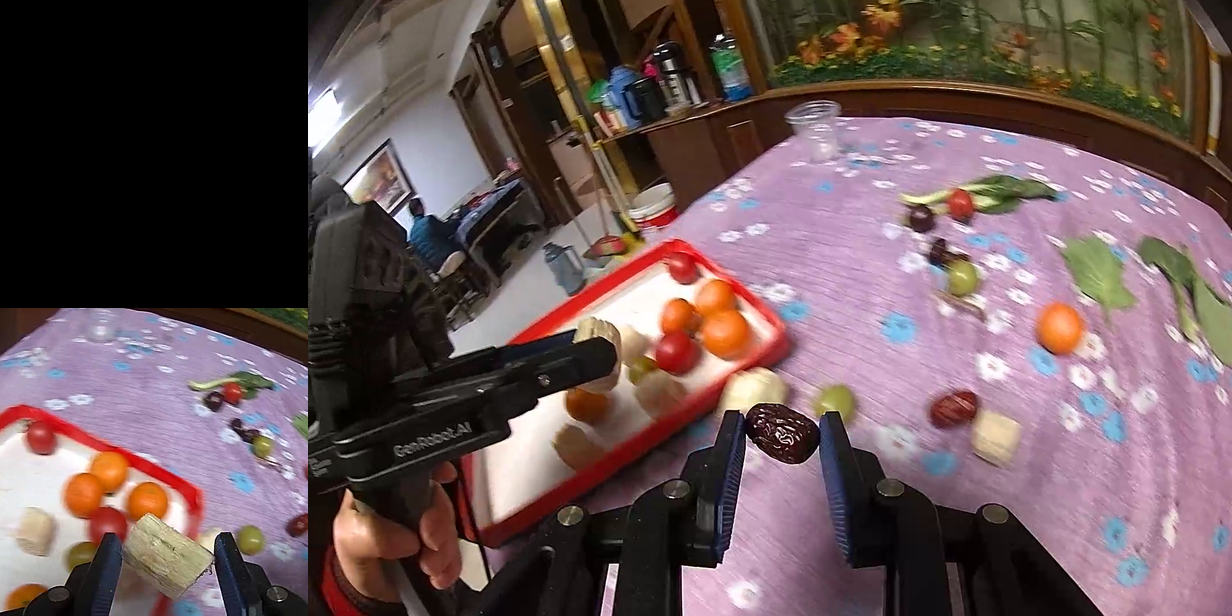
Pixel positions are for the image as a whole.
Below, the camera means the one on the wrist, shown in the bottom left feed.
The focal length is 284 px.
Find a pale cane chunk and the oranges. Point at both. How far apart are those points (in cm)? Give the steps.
Pale cane chunk: at (167, 560), depth ≈ 10.8 cm
Oranges: at (112, 482), depth ≈ 22.5 cm
Offset in the image plane ≈ 5.0 cm
Depth offset = 22.5 − 10.8 = 11.7 cm
Distance = √(offset in the image plane² + depth offset²) = √(5.0² + 11.7²) = 12.7 cm
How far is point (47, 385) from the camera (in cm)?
33.3
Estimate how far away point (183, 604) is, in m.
0.19
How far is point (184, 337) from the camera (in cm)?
57.7
